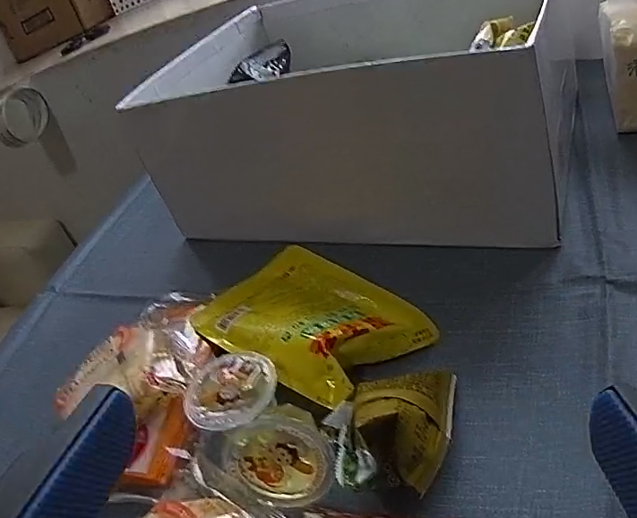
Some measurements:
From this vantage point, how far off is the spot at pixel [374, 471] (centimeters)? Round it. Answer: 20 cm
From this vantage point, how far off is the spot at pixel [611, 433] (centimeters)? Round it. Answer: 9 cm
From this vantage point, how far off is the spot at pixel [495, 306] (centimeters)? Round it. Answer: 28 cm
From this vantage point, how far off is the spot at pixel [183, 324] (centimeters)? Round it. Answer: 33 cm
From this vantage point, how far off is the spot at pixel [282, 223] (centimeters)? Round it. Answer: 37 cm
From this vantage point, how far off is the spot at pixel [395, 46] (centimeters)? Round it. Answer: 46 cm
